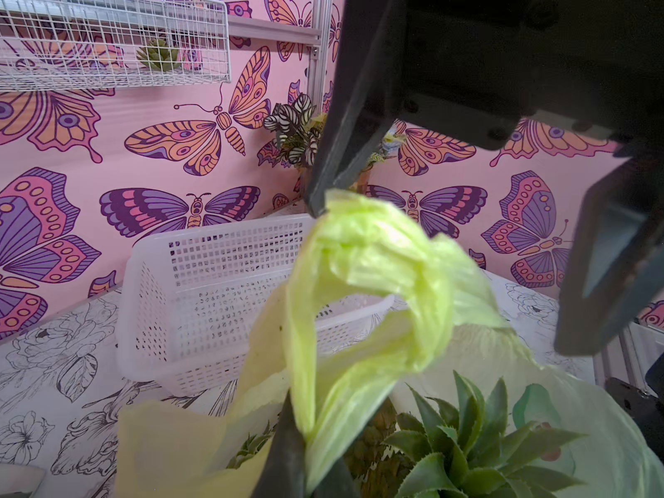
Question: Depth comparison between the spot at pixel (174, 255) and the spot at pixel (262, 256): which is farther?
Answer: The spot at pixel (262, 256).

Question: Estimate how far from the lens the spot at pixel (227, 265) is. No need to be exact.
Answer: Approximately 20 inches.

Question: Could you estimate how far the spot at pixel (308, 130) is from the camera? No need to be exact.
Answer: Approximately 22 inches.

Question: If I'm looking through this camera, how far away is the spot at pixel (197, 169)? No need to be exact.
Answer: Approximately 23 inches.

Question: Estimate the distance from the camera to the spot at pixel (111, 93). No need to be exact.
Answer: Approximately 16 inches.

Question: What is the distance between the camera and the spot at pixel (146, 28)? No need to be exact.
Answer: Approximately 15 inches.

Question: Measure the straight-line distance from the spot at pixel (174, 255) to the spot at pixel (227, 265). No need to be exact.
Answer: Approximately 4 inches.

